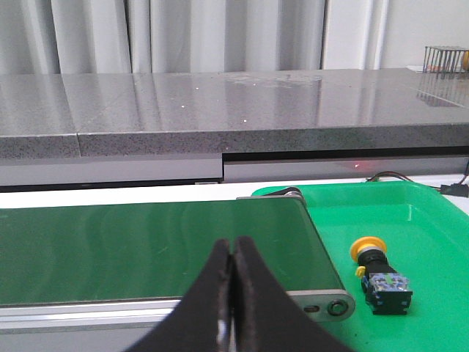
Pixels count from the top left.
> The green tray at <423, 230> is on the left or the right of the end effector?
Right.
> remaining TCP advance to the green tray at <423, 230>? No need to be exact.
12 inches.
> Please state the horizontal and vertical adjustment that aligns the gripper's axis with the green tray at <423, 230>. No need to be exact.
Right 9 inches; down 7 inches.
